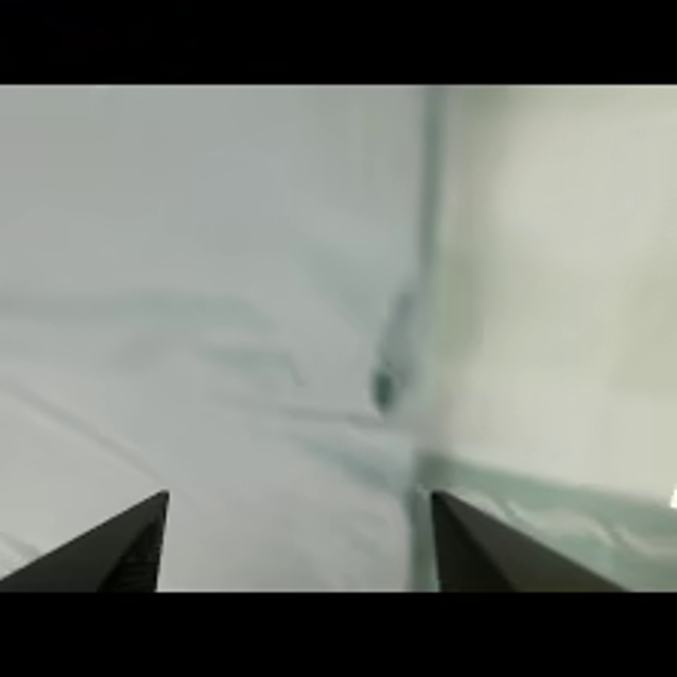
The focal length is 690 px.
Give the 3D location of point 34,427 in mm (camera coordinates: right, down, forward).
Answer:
(-141, 28, 376)

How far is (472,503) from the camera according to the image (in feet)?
0.905

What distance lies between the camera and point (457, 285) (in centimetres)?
22.6

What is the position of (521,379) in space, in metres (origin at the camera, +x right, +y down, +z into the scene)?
(0.078, 0.001, 0.237)

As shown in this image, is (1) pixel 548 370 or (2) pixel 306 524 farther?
(2) pixel 306 524

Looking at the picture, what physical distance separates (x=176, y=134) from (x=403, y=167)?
0.261ft

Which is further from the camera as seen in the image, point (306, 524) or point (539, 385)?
point (306, 524)

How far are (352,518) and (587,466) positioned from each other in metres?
0.108

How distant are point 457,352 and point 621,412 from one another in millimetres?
56

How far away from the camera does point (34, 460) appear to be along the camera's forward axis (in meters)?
0.396

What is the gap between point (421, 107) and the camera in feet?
0.642

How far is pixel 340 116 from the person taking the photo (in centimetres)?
20.7

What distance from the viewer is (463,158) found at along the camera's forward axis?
19.9 cm

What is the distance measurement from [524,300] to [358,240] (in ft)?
0.187

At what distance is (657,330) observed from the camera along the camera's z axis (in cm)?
20.7

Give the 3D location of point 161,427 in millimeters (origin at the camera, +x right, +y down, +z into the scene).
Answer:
(-64, 25, 333)

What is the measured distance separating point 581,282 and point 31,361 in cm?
25.7

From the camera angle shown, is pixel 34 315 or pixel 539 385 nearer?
pixel 539 385

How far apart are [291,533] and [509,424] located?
0.428 feet

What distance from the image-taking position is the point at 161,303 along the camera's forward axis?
28.8 cm

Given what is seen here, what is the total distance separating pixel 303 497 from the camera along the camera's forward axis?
0.318 meters
